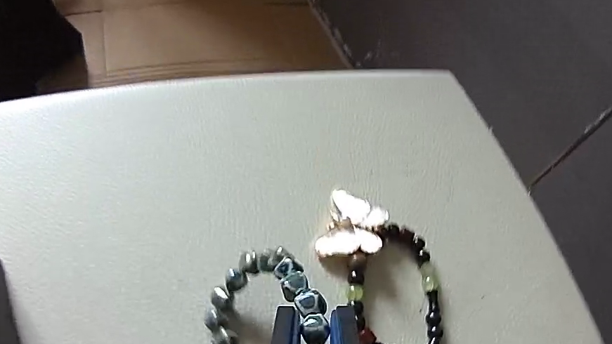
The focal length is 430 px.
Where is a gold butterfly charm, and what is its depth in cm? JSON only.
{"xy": [349, 234], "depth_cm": 20.7}
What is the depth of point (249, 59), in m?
0.91
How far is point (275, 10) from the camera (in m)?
1.03
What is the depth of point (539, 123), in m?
0.59
